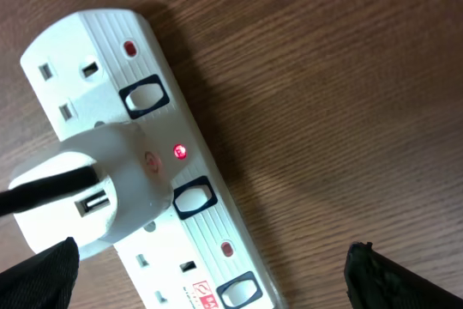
> fingertips to the white adapter near column 104, row 197, forward component along the tool axis only, in mm? Digits only.
16
> In the camera on the hand, the white adapter near column 104, row 197 is how much up or down from the gripper center line, in mm? Digits only. Positive means up.
13
> Is the white adapter near column 104, row 197 to the gripper's left or to its right?
left
